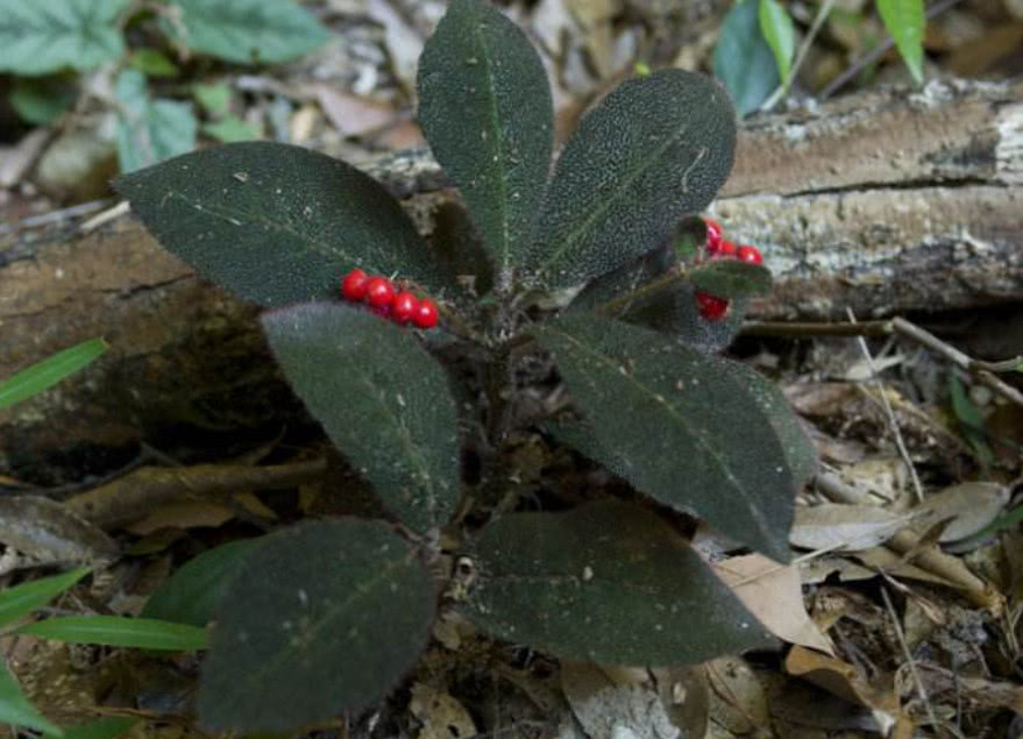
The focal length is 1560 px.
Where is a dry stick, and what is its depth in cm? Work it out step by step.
Position in the image: (184, 487)
Endpoints: (68, 505), (326, 463)
Span in pixels = sqrt((326 - 68)**2 + (505 - 463)**2) = 261 px
Actual span ~ 8.0 cm
Distance from the camera = focal length * actual span / span in pixels = 1560 * 8.0 / 261 = 47.8 cm
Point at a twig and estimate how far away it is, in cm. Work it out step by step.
Position in the image: (890, 416)
Endpoints: (849, 308), (923, 499)
Span in pixels = sqrt((923 - 849)**2 + (499 - 308)**2) = 205 px
Actual span ~ 6.2 cm
Distance from the camera = focal length * actual span / span in pixels = 1560 * 6.2 / 205 = 47.2 cm
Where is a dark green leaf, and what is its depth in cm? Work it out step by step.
Position in the image: (277, 220)
Endpoints: (114, 185), (428, 250)
Span in pixels = sqrt((428 - 114)**2 + (250 - 185)**2) = 321 px
Actual span ~ 8.4 cm
Distance from the camera = focal length * actual span / span in pixels = 1560 * 8.4 / 321 = 40.8 cm
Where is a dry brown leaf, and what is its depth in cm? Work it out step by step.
Position in the image: (773, 598)
Endpoints: (731, 558), (832, 653)
Span in pixels = sqrt((832 - 731)**2 + (653 - 558)**2) = 139 px
Actual span ~ 3.8 cm
Distance from the camera = focal length * actual span / span in pixels = 1560 * 3.8 / 139 = 42.6 cm
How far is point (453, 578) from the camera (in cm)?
38.5
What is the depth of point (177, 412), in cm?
49.1
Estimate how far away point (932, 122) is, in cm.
50.5
